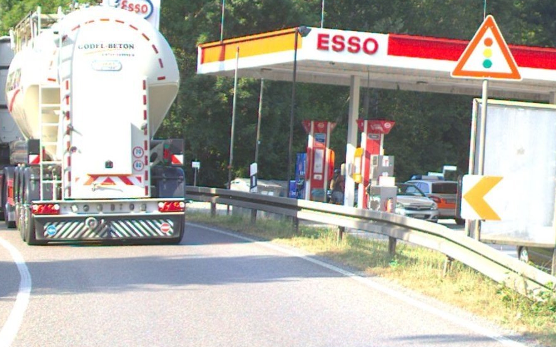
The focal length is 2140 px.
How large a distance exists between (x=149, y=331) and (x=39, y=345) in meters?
1.56

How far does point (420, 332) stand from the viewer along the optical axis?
1819 centimetres

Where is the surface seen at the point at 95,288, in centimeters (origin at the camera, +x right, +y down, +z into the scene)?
(-203, 128, 2398)

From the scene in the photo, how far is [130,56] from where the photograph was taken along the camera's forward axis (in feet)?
110

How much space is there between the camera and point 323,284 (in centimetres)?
2454

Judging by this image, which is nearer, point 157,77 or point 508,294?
point 508,294

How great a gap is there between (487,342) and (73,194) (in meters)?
17.0

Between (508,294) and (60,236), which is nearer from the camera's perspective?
(508,294)

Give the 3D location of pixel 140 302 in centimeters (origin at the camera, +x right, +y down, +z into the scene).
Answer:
(-140, 131, 2193)

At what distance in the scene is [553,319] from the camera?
735 inches

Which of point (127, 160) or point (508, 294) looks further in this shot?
point (127, 160)

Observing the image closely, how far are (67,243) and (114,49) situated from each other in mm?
3098

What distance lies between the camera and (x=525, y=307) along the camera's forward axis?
20.3 metres

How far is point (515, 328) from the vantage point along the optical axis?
18399 millimetres

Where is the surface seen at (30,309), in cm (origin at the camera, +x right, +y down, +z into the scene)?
(-241, 132, 2097)

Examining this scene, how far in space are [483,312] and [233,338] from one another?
3.31 meters

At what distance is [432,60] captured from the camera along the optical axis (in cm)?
6218

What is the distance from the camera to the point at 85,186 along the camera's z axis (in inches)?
1299

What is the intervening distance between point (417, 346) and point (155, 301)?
5.65 m

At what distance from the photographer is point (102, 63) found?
33.6 m

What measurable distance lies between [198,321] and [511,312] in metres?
2.84
